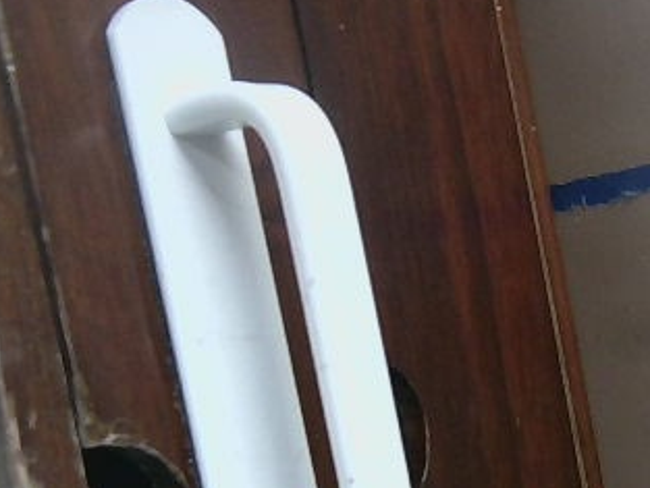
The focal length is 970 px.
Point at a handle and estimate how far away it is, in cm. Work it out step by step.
Location: (198, 194)
Edges: (191, 429), (390, 386)
Apparent size = sqrt((390 - 191)^2 + (429 - 386)^2) = 204 px
Physical size ≈ 3.9 cm
Distance = focal length * physical size / apparent size = 970 * 3.9 / 204 = 18.5 cm
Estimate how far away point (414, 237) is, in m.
0.258
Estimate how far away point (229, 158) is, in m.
0.197
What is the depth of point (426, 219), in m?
0.264
